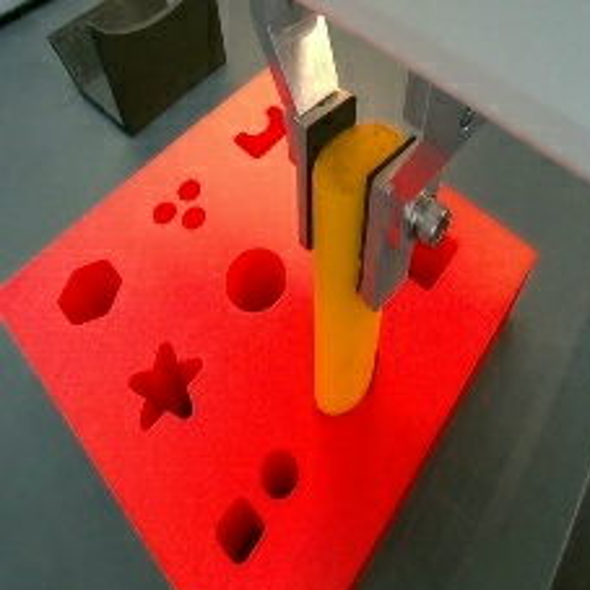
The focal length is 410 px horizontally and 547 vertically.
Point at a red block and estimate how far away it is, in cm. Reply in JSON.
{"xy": [188, 388], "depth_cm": 20.8}
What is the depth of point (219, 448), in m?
0.20
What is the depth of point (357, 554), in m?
0.17
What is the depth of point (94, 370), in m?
0.21
